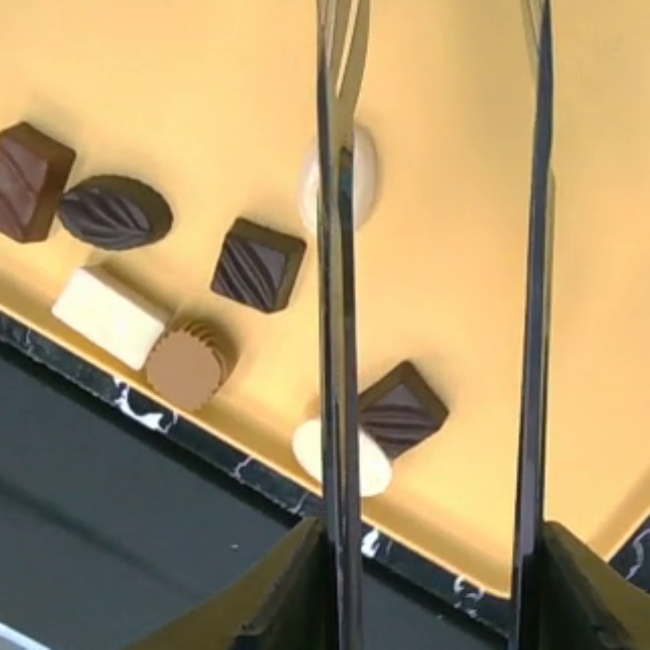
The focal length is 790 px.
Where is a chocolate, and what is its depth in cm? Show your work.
Location: (257, 263)
Opposite edges: (244, 304), (271, 228)
Size in pixels = √((271 − 244)² + (304 − 228)²) = 81 px
Physical size ≈ 2.8 cm
Depth = focal length × physical size ÷ size in pixels = 790 × 2.8 ÷ 81 = 27.3 cm
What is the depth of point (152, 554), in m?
0.335
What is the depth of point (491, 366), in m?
0.293
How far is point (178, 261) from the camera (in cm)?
28.4
